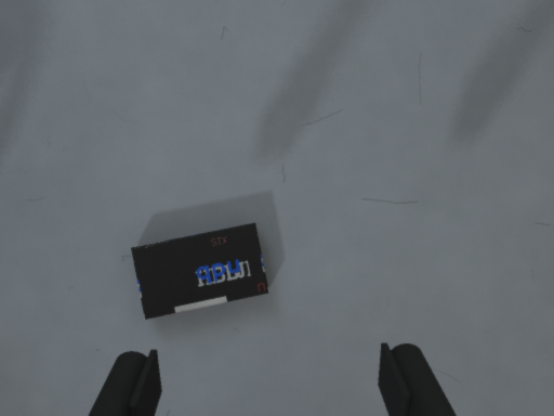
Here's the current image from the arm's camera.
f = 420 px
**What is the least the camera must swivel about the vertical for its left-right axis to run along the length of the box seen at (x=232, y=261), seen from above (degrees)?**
approx. 11 degrees

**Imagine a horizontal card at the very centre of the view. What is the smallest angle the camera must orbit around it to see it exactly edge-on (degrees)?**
approx. 85 degrees

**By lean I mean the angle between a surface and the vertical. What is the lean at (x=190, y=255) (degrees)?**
approx. 90 degrees

